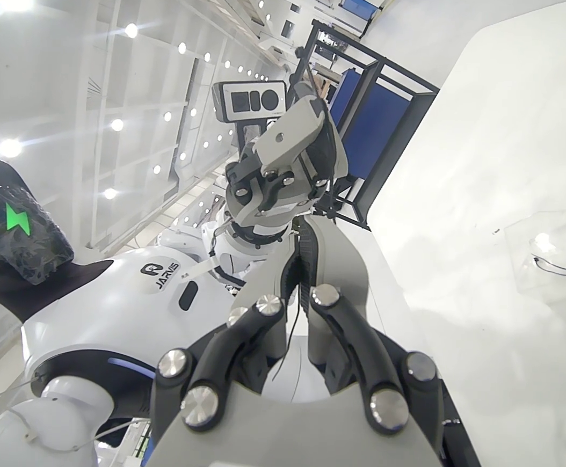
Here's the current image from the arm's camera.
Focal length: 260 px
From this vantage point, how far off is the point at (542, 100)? 36.5 centimeters
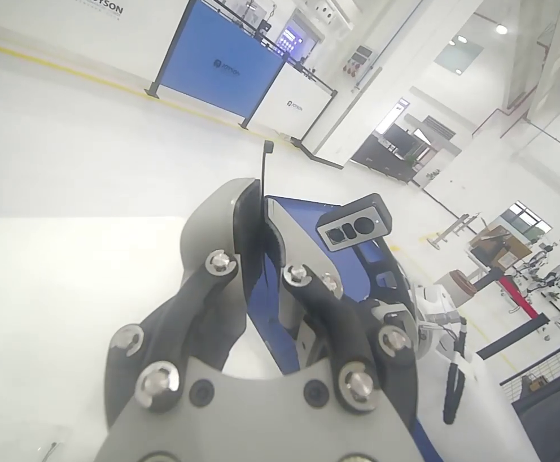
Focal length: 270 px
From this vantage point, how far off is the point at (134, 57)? 235.6 centimeters
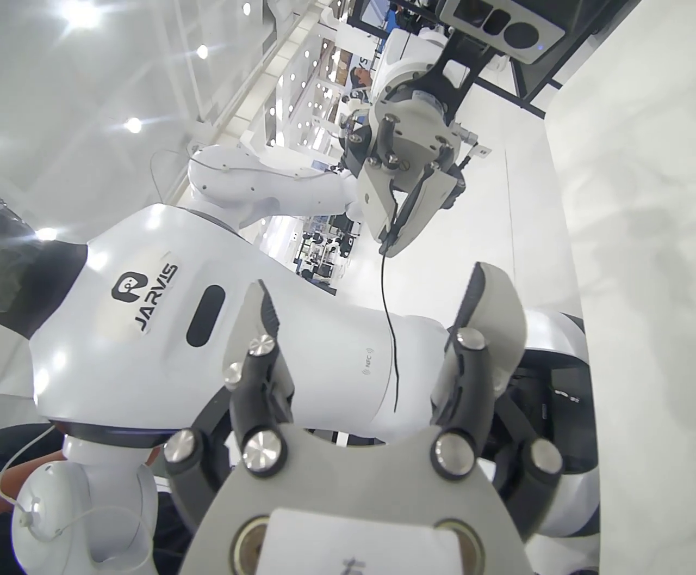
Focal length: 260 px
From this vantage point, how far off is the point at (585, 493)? 47.7 centimeters
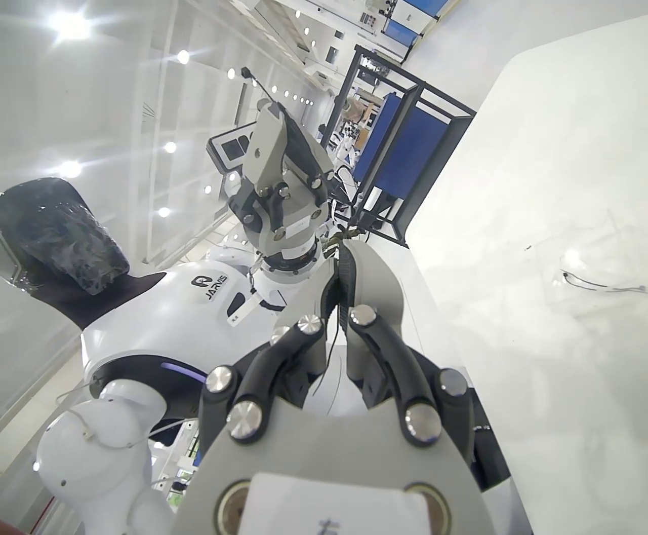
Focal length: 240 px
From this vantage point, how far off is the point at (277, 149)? 14.1 centimeters
